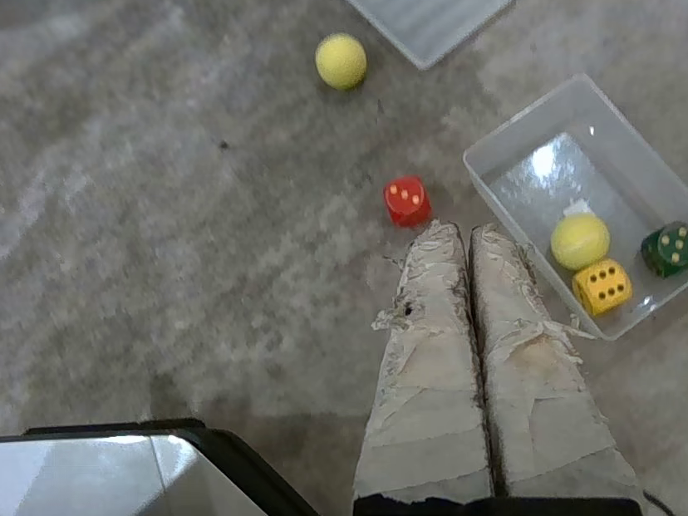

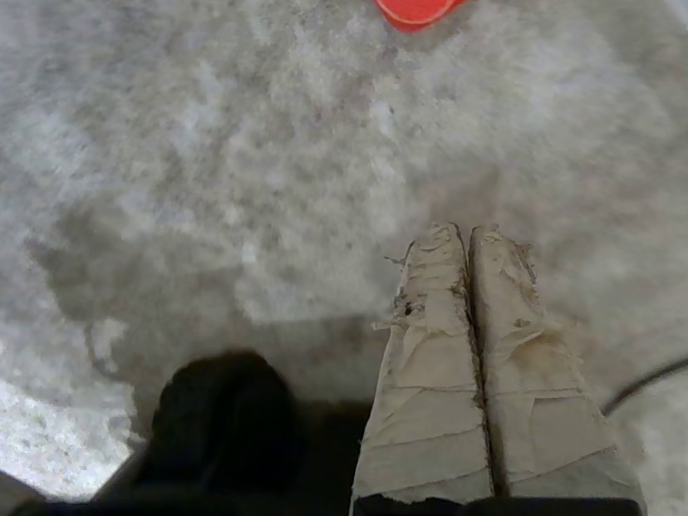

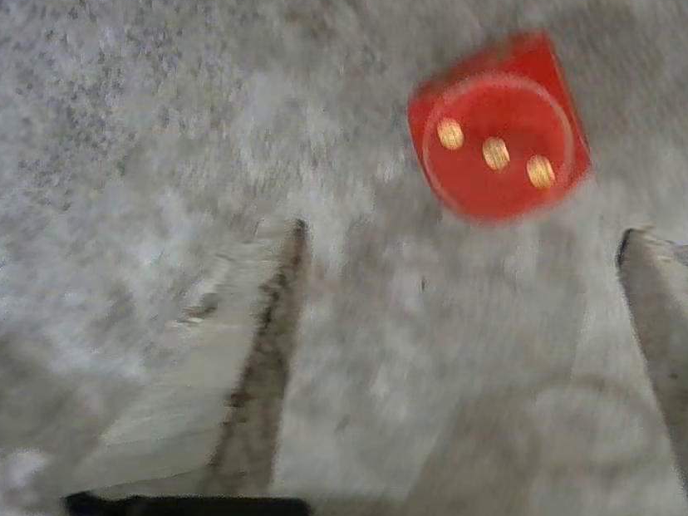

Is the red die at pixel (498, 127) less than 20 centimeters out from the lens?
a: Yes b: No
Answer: a
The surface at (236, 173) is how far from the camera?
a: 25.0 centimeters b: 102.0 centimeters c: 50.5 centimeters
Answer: a
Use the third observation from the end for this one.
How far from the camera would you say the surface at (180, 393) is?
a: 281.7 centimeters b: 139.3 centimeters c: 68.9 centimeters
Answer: c
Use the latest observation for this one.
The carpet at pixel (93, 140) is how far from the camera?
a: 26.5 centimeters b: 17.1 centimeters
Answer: a
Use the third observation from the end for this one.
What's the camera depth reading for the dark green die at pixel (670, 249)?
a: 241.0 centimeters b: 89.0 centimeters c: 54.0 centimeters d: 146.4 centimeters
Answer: c
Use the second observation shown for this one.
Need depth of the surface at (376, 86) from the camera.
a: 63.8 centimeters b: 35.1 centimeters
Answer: b
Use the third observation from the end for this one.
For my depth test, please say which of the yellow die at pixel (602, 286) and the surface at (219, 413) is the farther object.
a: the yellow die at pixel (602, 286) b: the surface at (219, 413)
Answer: b
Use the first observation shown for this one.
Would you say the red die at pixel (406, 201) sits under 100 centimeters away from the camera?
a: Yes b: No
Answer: a
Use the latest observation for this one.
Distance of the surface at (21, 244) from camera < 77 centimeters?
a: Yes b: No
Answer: a
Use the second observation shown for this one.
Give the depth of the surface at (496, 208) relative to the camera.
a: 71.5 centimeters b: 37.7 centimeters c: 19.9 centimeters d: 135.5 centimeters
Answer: b
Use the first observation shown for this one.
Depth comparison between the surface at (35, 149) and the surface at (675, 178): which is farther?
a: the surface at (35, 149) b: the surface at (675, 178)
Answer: a
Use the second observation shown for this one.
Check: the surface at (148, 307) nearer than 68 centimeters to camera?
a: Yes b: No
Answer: a
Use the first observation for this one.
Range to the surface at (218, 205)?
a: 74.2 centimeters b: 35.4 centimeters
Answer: a
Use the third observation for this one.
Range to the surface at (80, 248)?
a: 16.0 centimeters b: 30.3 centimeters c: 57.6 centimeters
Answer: b
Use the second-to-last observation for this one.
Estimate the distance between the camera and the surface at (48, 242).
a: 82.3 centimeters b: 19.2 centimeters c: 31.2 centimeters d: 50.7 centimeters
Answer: d
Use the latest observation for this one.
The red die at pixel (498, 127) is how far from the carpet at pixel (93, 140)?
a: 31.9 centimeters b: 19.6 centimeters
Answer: b
